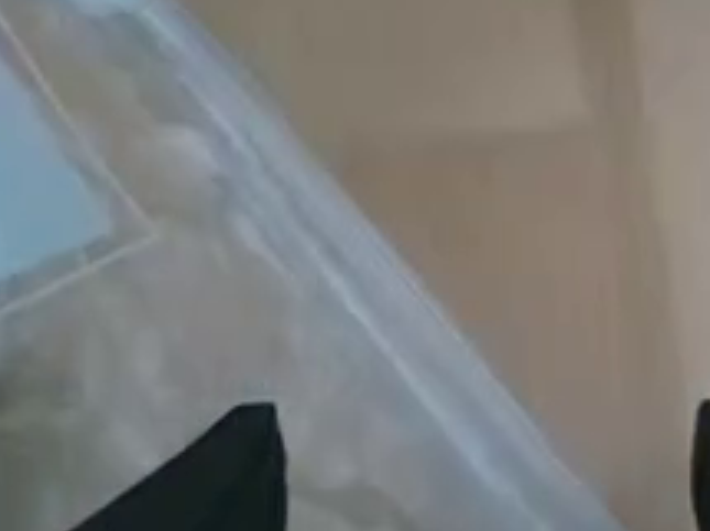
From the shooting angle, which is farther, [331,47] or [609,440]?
[331,47]

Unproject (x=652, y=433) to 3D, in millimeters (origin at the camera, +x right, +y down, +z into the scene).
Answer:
(38, 22, 136)

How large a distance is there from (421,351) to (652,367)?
3.0 centimetres

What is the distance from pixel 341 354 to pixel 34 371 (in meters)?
0.041

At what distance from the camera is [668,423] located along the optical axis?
0.448ft

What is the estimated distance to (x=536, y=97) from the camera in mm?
153

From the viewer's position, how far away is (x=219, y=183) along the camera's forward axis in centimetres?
15.2

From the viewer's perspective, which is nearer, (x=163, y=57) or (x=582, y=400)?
(x=582, y=400)

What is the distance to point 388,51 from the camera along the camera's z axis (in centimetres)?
15.7

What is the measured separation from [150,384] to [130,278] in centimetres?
1.5

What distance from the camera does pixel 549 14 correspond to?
0.517ft

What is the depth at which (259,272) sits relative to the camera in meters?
0.148

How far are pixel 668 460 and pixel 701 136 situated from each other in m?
0.046

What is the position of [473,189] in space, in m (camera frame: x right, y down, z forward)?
(0.017, -0.011, 0.149)

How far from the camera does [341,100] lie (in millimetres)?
155

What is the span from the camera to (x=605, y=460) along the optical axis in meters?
0.136
